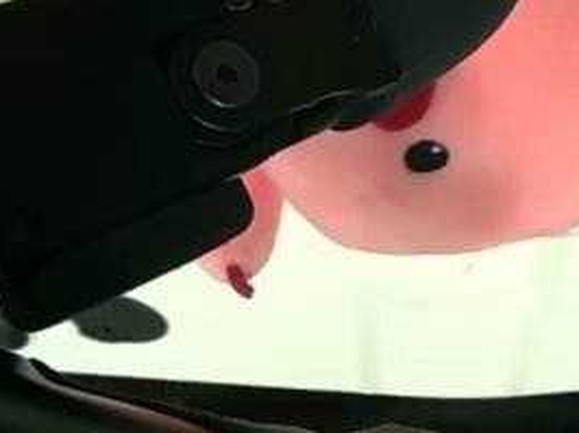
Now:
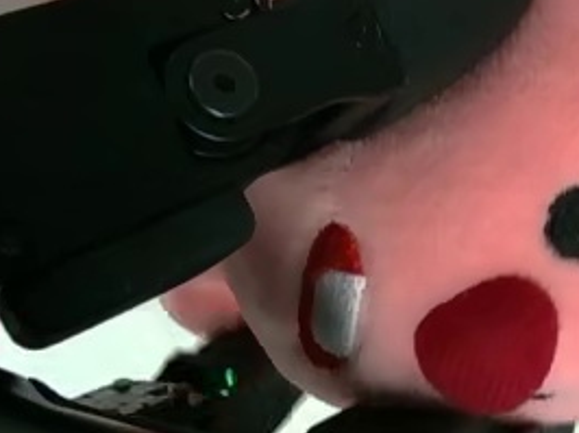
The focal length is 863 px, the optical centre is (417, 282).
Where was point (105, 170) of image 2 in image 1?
on the gripper
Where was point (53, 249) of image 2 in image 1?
on the gripper
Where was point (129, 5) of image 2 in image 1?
on the gripper
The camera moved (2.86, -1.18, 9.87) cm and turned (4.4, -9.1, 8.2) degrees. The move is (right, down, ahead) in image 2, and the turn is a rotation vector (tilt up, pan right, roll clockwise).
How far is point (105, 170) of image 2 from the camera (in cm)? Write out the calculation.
Match in image 1: it moves with the camera, so can't triangulate
Estimated depth ≈ 8.0 cm
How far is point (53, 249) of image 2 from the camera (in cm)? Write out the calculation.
Match in image 1: it moves with the camera, so can't triangulate
Estimated depth ≈ 7.9 cm
